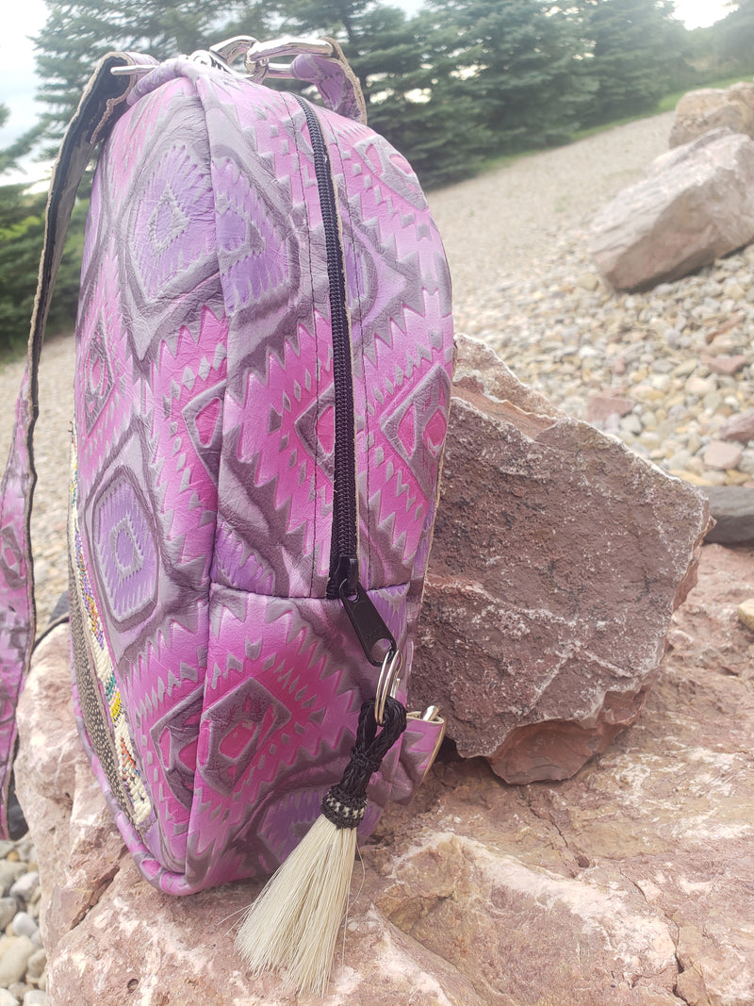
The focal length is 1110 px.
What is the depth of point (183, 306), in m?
0.376
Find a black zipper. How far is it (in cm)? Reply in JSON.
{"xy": [342, 424], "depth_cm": 38.5}
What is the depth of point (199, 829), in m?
0.393
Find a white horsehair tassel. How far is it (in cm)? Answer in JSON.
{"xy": [318, 870], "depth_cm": 39.3}
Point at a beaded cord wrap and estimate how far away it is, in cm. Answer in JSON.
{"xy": [363, 764], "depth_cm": 39.1}
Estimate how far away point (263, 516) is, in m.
0.374
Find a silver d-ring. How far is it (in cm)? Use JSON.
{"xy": [387, 684], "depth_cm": 38.9}
